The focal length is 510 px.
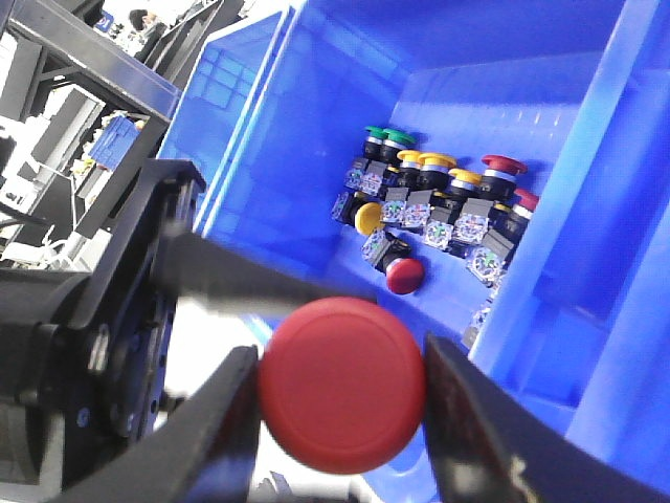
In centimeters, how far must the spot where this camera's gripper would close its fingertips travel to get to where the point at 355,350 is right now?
1.5

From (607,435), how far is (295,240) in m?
0.470

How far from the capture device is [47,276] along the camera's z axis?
15.4 centimetres

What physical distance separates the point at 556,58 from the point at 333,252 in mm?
305

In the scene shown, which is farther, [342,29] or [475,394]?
[342,29]

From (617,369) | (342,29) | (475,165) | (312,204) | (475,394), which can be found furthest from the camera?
(312,204)

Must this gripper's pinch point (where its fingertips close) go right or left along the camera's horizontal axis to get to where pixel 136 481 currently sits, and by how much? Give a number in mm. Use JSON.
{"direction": "left", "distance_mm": 27}

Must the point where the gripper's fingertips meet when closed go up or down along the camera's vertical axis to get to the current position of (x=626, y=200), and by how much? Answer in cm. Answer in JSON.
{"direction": "up", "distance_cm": 4.8}

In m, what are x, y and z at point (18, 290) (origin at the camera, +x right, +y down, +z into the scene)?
(-0.091, 0.014, 0.147)

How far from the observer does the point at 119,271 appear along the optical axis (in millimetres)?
153

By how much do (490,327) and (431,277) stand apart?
245mm

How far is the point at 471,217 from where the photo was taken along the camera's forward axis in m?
0.396

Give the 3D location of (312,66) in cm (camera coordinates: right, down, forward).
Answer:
(-2.8, -18.7, 55.3)

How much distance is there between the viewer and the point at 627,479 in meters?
0.064

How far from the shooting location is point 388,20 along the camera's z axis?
48.3cm

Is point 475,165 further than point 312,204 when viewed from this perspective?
No

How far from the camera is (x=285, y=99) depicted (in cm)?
55.5

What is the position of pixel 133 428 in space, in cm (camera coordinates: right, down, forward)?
(-6.3, 5.7, 15.7)

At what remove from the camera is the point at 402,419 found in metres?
0.101

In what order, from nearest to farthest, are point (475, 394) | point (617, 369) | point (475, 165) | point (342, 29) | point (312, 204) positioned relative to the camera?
point (475, 394), point (617, 369), point (475, 165), point (342, 29), point (312, 204)

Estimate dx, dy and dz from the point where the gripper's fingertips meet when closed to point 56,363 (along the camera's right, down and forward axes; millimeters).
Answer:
(-75, 0, 19)

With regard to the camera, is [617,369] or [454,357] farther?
[617,369]

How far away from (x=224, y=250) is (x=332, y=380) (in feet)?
0.251

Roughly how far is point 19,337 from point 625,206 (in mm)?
219

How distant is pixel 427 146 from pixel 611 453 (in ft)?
1.299

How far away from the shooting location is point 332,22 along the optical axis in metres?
0.531

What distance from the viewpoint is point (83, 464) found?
149mm
